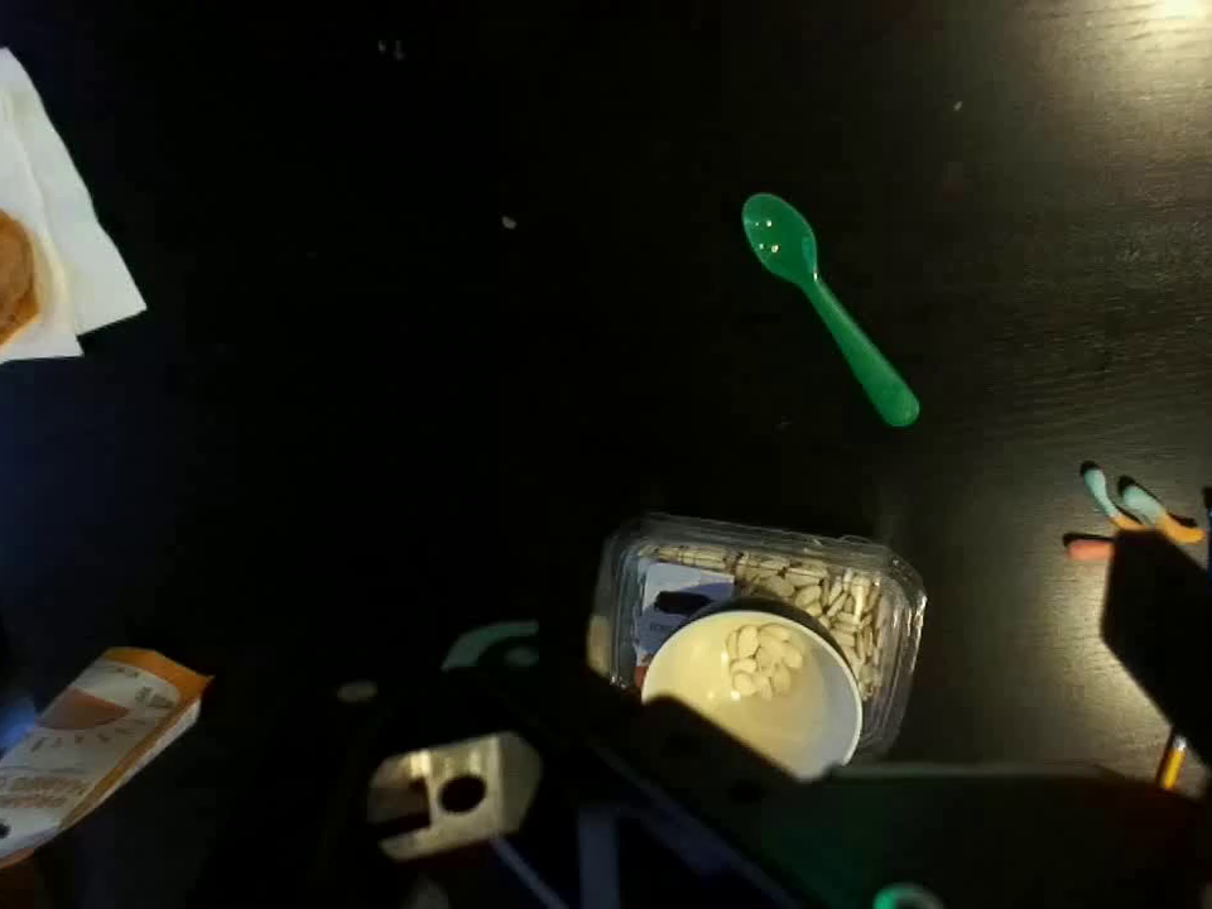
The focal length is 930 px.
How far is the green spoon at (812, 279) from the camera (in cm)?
53.6
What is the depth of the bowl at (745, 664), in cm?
47.8
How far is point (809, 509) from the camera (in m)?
0.575
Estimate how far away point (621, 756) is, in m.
0.090
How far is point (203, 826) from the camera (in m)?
0.760
